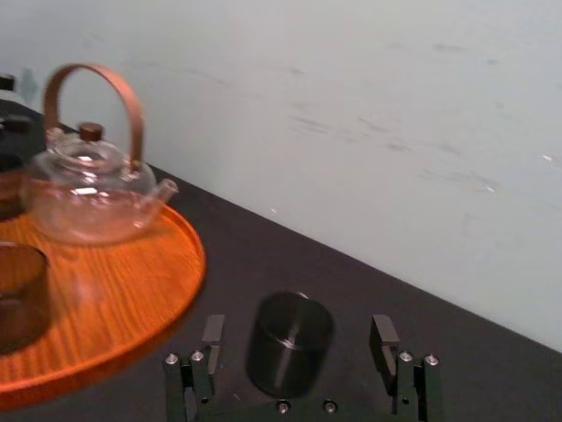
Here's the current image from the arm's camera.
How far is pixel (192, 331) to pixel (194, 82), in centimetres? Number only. 40.9
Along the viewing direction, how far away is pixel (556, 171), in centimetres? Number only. 39.8
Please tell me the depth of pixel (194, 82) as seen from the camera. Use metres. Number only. 0.585
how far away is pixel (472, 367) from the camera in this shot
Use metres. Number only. 0.375
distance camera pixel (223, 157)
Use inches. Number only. 23.6
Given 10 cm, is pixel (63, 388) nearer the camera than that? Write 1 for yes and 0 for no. 0
